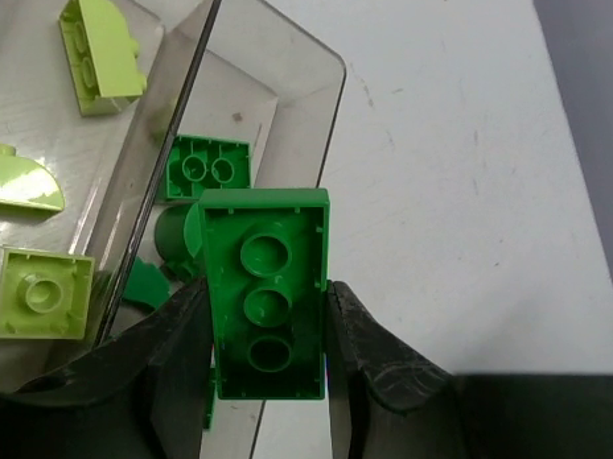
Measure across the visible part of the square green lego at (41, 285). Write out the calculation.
Real size ≈ 3.2 cm
Endpoints: (35, 338), (46, 253)
Size in pixels = √((46 − 35)² + (338 − 253)²) = 86 px
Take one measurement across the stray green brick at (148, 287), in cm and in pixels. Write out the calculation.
Real size ≈ 1.9 cm
Endpoints: (141, 305), (156, 267)
Size in pixels = √((156 − 141)² + (305 − 267)²) = 41 px
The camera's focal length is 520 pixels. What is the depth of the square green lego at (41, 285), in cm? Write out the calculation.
Distance from the camera = focal length × real size ÷ size in pixels = 520 × 3.2 ÷ 86 = 19.3 cm
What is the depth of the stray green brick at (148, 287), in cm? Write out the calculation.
Distance from the camera = focal length × real size ÷ size in pixels = 520 × 1.9 ÷ 41 = 24.1 cm
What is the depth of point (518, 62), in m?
0.49
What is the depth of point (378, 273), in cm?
35.8
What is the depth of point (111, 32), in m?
0.23
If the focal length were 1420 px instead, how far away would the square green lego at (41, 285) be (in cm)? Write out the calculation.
Distance from the camera = focal length × real size ÷ size in pixels = 1420 × 3.2 ÷ 86 = 52.8 cm
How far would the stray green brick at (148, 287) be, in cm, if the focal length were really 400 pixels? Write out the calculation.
Distance from the camera = focal length × real size ÷ size in pixels = 400 × 1.9 ÷ 41 = 18.5 cm
